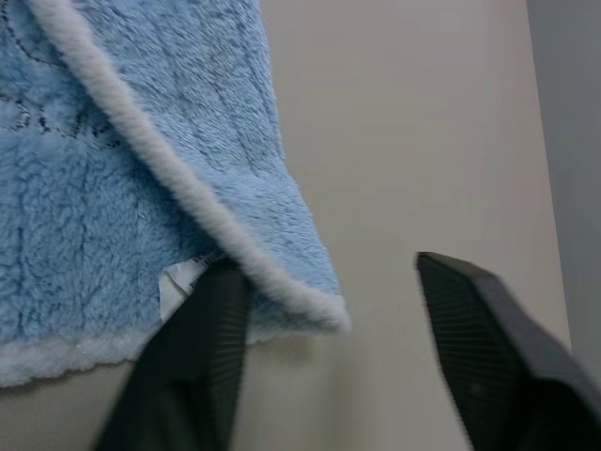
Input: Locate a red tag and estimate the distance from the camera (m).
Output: No red tag visible.
